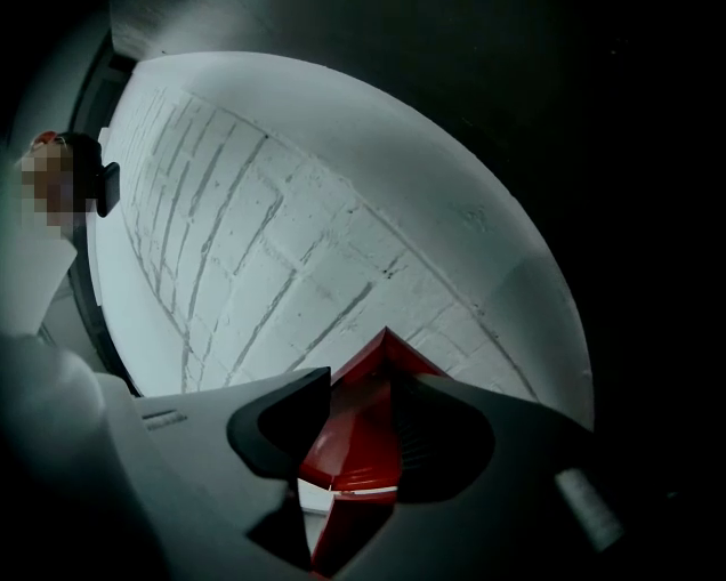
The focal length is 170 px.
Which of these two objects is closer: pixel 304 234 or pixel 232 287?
pixel 304 234

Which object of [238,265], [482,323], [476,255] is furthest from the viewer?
[238,265]

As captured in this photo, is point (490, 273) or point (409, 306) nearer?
point (490, 273)

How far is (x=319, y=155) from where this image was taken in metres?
0.12

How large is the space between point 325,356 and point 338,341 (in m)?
0.03

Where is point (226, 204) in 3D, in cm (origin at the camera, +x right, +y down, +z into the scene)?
(-15.1, -9.5, 15.0)

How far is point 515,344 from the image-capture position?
132 millimetres

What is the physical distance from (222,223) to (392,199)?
0.19m

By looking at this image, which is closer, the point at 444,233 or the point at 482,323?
the point at 444,233

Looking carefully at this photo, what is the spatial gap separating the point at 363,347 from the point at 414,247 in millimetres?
107

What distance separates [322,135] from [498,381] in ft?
1.00

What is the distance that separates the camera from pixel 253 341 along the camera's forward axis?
0.648 feet

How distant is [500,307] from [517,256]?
45 millimetres

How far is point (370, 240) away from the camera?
0.455 ft

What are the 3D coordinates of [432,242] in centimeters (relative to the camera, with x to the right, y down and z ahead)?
(5.3, -3.7, 12.5)

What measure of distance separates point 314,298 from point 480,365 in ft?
0.61

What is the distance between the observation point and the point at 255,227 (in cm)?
15.3

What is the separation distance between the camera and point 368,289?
0.500 ft

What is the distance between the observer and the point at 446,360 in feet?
0.52

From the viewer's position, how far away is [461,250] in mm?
119

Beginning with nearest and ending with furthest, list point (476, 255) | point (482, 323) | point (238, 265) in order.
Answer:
point (476, 255) → point (482, 323) → point (238, 265)

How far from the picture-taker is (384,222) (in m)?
0.13

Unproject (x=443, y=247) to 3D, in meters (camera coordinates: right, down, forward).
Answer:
(0.062, -0.033, 0.123)
